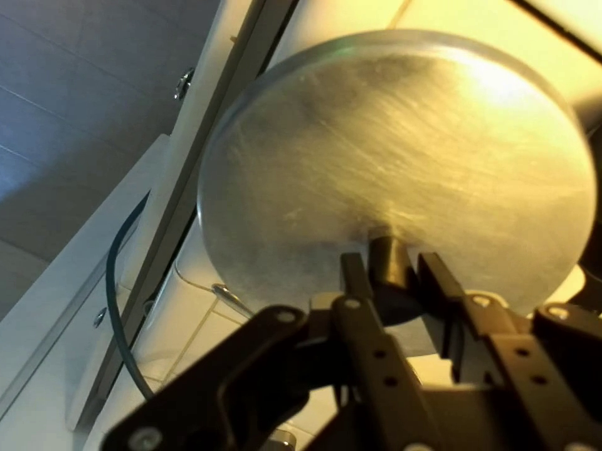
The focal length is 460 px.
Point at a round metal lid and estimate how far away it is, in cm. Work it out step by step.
Pixel: (395, 150)
Opposite edges: (200, 170), (594, 171)
Apparent size = √((594 − 200)² + (171 − 170)²) = 394 px
Physical size ≈ 13.8 cm
Depth = focal length × physical size ÷ apparent size = 460 × 13.8 ÷ 394 = 16.1 cm
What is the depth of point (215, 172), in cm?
17.1
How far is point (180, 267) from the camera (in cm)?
34.1
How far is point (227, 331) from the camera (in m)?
0.38
